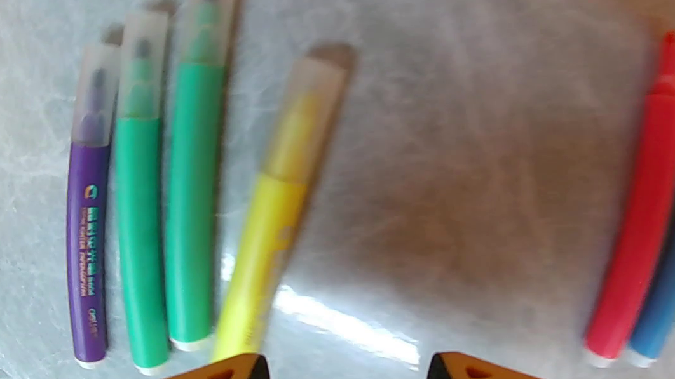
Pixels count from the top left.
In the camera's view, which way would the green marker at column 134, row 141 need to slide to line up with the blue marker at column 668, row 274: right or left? right
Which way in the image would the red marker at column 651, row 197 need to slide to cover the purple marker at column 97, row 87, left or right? left
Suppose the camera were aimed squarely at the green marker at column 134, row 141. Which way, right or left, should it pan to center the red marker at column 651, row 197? right
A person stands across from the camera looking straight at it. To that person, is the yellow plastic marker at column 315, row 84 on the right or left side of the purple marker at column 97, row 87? left
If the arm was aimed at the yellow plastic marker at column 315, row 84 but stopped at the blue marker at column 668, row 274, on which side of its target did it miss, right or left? right
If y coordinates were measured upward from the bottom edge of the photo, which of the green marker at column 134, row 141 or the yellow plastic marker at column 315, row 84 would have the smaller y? the green marker
